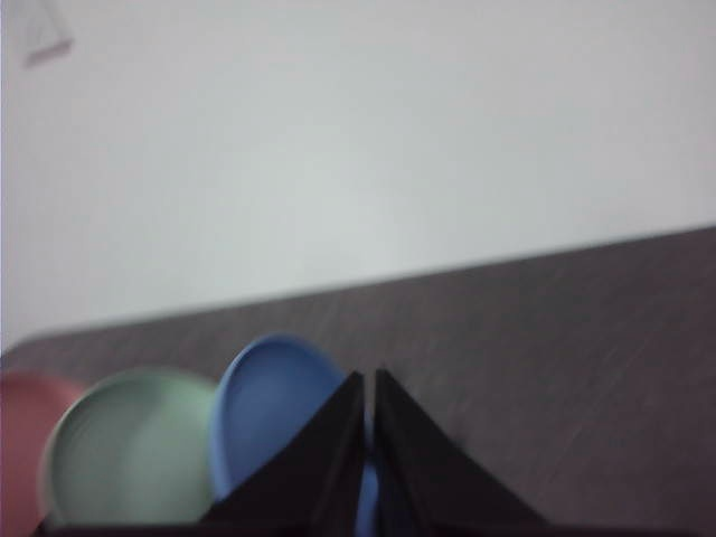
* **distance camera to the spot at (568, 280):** 27.0 inches
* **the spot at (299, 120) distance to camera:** 28.8 inches
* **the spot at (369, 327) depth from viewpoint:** 28.3 inches
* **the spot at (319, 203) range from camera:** 31.1 inches
